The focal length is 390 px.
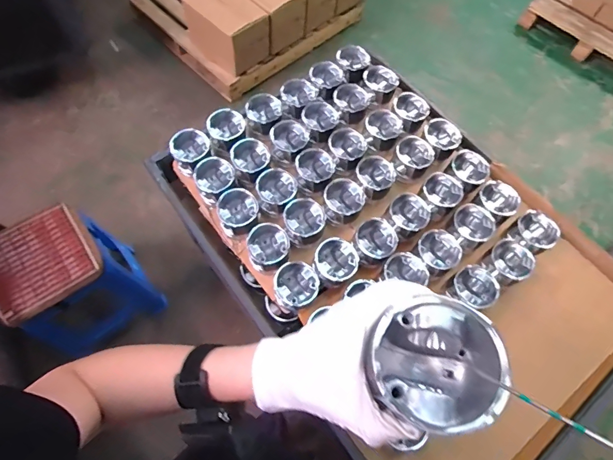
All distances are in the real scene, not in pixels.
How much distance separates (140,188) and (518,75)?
1.974 metres

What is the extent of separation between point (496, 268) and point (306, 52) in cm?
168.8

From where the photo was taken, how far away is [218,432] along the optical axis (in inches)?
13.67

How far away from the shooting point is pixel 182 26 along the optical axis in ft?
7.009

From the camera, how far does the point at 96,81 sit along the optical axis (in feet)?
6.401

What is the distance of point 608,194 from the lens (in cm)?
174.3

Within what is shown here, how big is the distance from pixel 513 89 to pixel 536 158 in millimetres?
429

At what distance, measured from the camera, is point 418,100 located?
1042 millimetres

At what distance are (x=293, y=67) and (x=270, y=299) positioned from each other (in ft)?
5.347

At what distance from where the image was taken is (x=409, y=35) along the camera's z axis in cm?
221.2

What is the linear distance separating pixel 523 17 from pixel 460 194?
1915 mm

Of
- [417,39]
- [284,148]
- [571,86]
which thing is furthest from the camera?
[417,39]

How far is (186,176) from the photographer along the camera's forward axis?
996 mm

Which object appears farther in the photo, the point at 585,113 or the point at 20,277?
the point at 585,113

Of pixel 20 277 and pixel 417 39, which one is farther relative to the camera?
pixel 417 39

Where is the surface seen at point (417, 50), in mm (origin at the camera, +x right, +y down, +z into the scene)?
(636, -1025, 2221)

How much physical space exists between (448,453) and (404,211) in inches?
19.86

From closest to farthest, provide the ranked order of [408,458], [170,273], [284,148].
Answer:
1. [408,458]
2. [284,148]
3. [170,273]

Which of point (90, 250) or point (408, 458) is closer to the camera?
point (408, 458)

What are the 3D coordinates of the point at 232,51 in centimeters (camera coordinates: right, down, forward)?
(-33.0, -80.1, 174.6)

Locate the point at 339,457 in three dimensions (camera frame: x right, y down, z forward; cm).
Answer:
(9.4, 65.2, 111.5)

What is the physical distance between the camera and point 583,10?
2.101 metres

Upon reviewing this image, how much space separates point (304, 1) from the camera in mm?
1866
